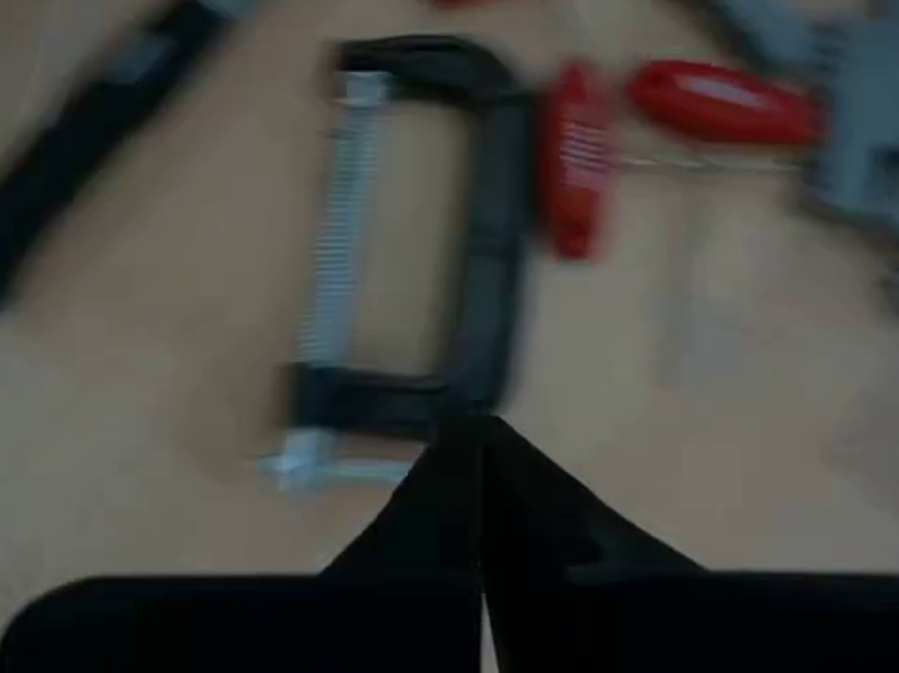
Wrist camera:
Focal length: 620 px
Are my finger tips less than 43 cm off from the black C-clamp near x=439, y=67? Yes.
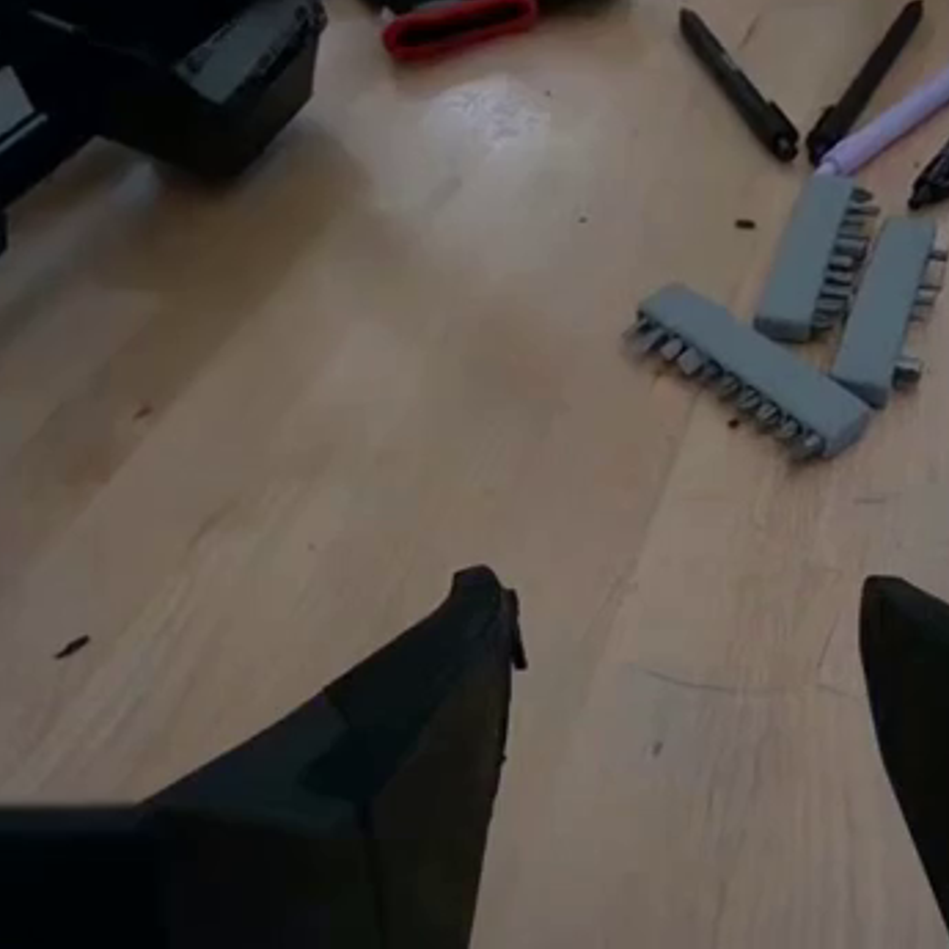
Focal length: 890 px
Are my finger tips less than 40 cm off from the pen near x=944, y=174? Yes.
